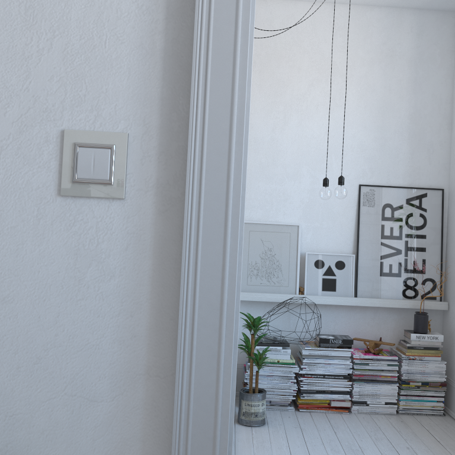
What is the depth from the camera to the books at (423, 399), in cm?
370.6
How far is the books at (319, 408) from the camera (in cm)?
368.0
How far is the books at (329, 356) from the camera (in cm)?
367.0
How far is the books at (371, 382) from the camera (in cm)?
368.7
